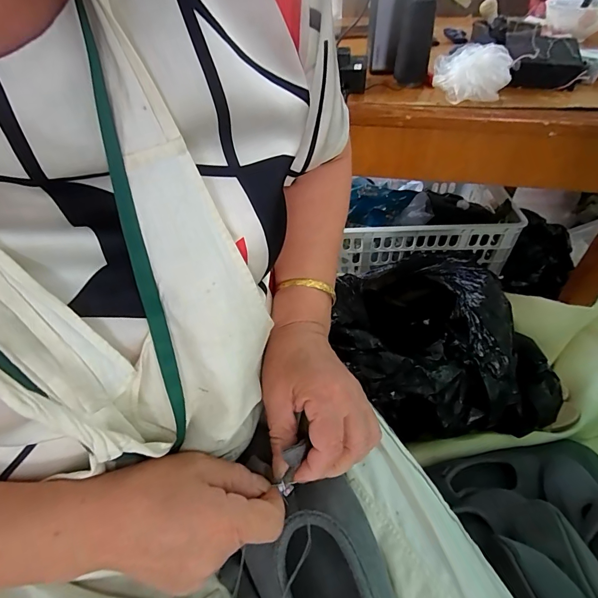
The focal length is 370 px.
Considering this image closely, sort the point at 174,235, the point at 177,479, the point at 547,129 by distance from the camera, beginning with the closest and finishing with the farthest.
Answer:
the point at 174,235 < the point at 177,479 < the point at 547,129

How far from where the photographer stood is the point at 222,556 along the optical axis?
22.4 centimetres

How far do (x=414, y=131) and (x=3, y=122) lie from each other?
1.757 feet

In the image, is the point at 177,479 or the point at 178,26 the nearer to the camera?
the point at 178,26

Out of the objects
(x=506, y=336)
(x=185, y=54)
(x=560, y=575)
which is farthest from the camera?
(x=506, y=336)

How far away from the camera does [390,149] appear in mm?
575

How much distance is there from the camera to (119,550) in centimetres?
21.6

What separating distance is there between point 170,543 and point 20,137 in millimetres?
219

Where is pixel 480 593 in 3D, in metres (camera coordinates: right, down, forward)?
(0.137, 0.223, 0.281)

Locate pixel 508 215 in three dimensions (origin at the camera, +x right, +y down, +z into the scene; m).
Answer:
(0.491, -0.195, 0.867)

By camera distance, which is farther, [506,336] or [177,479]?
[506,336]

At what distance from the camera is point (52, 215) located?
171mm

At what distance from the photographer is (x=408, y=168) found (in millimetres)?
591

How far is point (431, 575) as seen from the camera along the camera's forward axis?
28.3cm

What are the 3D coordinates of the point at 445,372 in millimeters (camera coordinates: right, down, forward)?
(224, 113, 568)

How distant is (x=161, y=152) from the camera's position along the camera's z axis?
0.158 meters

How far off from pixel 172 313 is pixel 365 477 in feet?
0.751

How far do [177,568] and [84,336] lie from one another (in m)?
0.150

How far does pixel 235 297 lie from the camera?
215 mm

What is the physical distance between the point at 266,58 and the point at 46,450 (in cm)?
25.9

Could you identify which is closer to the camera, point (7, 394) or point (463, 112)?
point (7, 394)

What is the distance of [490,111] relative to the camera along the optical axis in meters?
0.506

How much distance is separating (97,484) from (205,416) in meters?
0.073
